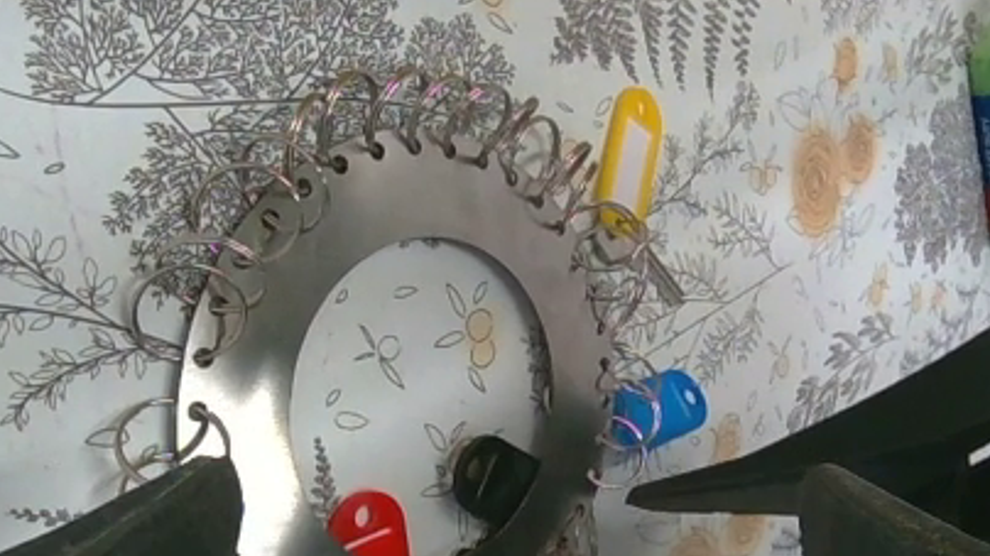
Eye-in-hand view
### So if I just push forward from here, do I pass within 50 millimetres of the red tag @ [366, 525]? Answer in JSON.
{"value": false}

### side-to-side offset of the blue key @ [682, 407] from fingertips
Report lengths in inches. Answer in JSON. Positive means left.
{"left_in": -2.1}

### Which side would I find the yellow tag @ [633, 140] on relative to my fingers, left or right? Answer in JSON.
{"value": "right"}

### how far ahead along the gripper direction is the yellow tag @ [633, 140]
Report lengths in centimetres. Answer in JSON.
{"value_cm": 16.7}

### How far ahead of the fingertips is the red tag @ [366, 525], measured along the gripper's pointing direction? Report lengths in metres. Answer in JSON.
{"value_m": 0.041}

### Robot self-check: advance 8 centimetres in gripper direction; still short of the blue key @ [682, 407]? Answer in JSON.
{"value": true}

